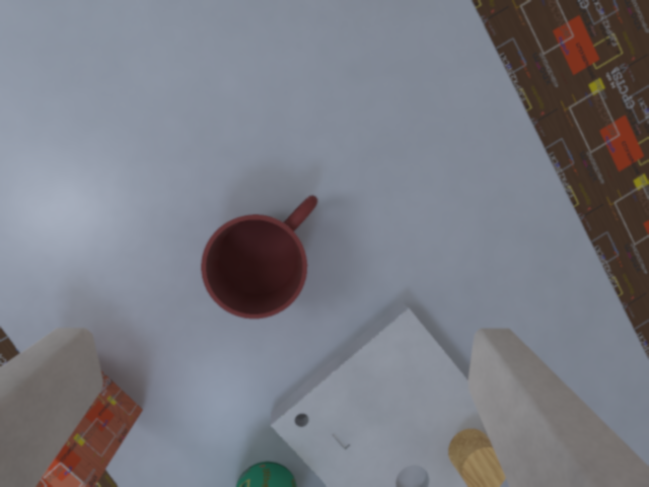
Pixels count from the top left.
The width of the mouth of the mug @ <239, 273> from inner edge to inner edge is 0.076 m.
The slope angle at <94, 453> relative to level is 90°.
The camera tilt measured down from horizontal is 82°.
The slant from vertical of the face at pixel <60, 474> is 90°.
